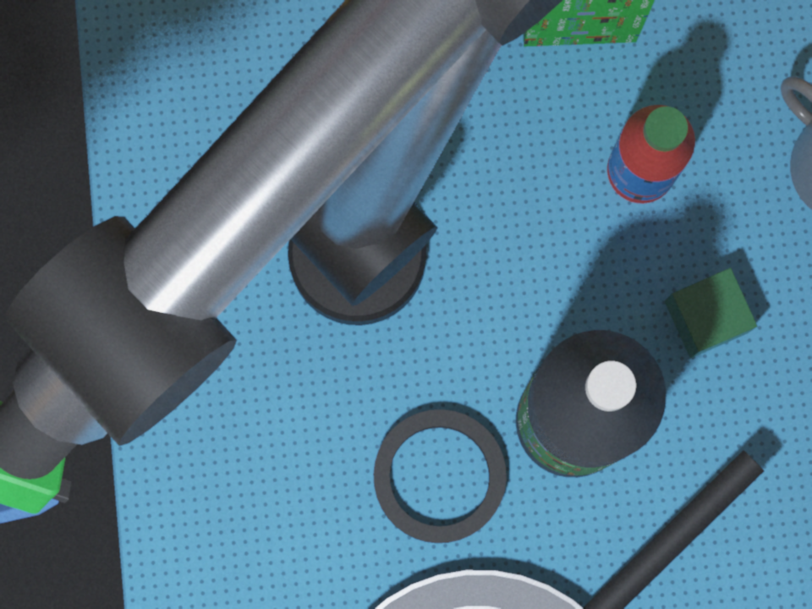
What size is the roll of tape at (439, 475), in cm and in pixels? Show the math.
Physical size ~ 10.0 cm
Opposite edges: (392, 523), (485, 430)
Size in the image = sqrt((485 - 392)**2 + (523 - 430)**2) = 132 px
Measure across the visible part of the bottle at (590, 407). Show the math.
Physical size ~ 8.6 cm
Opposite edges: (556, 346), (620, 459)
Size in the image = sqrt((620 - 556)**2 + (459 - 346)**2) = 130 px
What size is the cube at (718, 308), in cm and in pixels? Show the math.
Physical size ~ 5.6 cm
Opposite edges: (677, 328), (744, 297)
Size in the image = sqrt((744 - 677)**2 + (328 - 297)**2) = 74 px
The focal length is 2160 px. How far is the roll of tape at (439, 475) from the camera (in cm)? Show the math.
Distance from the camera = focal length * physical size / size in the image = 2160 * 10.0 / 132 = 163.6 cm
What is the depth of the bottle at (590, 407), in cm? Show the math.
Distance from the camera = focal length * physical size / size in the image = 2160 * 8.6 / 130 = 142.9 cm
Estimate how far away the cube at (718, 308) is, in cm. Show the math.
Distance from the camera = focal length * physical size / size in the image = 2160 * 5.6 / 74 = 163.5 cm
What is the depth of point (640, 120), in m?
1.558
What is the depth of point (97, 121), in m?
1.690
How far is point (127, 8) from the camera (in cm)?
170.1
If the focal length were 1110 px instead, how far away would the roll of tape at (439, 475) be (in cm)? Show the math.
Distance from the camera = focal length * physical size / size in the image = 1110 * 10.0 / 132 = 84.1 cm
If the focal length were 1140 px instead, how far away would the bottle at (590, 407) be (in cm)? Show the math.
Distance from the camera = focal length * physical size / size in the image = 1140 * 8.6 / 130 = 75.4 cm
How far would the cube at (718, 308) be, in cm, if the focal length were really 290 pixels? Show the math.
Distance from the camera = focal length * physical size / size in the image = 290 * 5.6 / 74 = 21.9 cm
